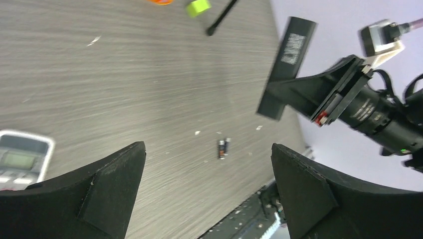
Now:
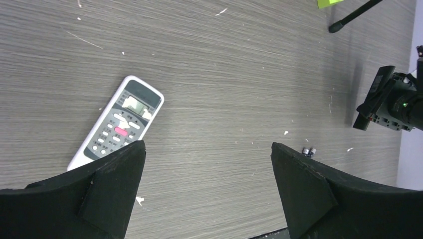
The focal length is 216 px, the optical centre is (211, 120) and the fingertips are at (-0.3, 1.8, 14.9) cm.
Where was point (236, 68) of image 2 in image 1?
[127, 90]
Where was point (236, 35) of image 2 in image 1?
[116, 59]
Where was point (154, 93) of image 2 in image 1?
[39, 140]
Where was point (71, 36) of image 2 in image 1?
out of view
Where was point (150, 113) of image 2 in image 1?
[40, 162]
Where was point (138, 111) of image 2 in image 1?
[23, 165]
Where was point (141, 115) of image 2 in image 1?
[29, 168]
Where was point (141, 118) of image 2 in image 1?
[29, 171]
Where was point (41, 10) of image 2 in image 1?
out of view
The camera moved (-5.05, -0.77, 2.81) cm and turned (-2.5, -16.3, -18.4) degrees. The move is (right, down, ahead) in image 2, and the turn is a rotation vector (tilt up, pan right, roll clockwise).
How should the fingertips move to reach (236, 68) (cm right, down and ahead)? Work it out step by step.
Same point in image 1: (127, 90)
Lens distortion: small
Corrected for the turn = (127, 90) rotated by (2.5, 16.3, 18.4) degrees = (205, 68)
Shift in x = 205 − 236 = -31 px
Pixels from centre = 205 − 211 = -6 px
Depth = (focal length × move right − pixels from centre × move ahead) ÷ shift = (216 × (-5.05) − (-6) × 2.81) ÷ (-31) = (-1090.8 − (-16.86)) ÷ (-31) = -1073.94 ÷ (-31) = 34.6 cm
Right of the camera = (x − centre x) × depth ÷ focal length = (236 − 211) × 34.6 ÷ 216 = 4.0 cm
Down from the camera = (y − centre y) × depth ÷ focal length = (68 − 120) × 34.6 ÷ 216 = -8.3 cm
Offset = (right, down, depth) − fingertips = (4.0, -8.3, 34.6) − (-0.3, 1.8, 14.9) = (4.3, -10.1, 19.7) cm
Between the fingers? no
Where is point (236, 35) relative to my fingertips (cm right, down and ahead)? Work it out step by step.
Same point in image 1: (116, 59)
Lens distortion: small
Corrected for the turn = (116, 59) rotated by (2.5, 16.3, 18.4) degrees = (205, 37)
Shift in x = 205 − 236 = -31 px
Pixels from centre = 205 − 211 = -6 px
Depth = (focal length × move right − pixels from centre × move ahead) ÷ shift = (216 × (-5.05) − (-6) × 2.81) ÷ (-31) = (-1090.8 − (-16.86)) ÷ (-31) = -1073.94 ÷ (-31) = 34.6 cm
Right of the camera = (x − centre x) × depth ÷ focal length = (236 − 211) × 34.6 ÷ 216 = 4.0 cm
Down from the camera = (y − centre y) × depth ÷ focal length = (35 − 120) × 34.6 ÷ 216 = -13.6 cm
Offset = (right, down, depth) − fingertips = (4.0, -13.6, 34.6) − (-0.3, 1.8, 14.9) = (4.3, -15.4, 19.7) cm
Between the fingers? no
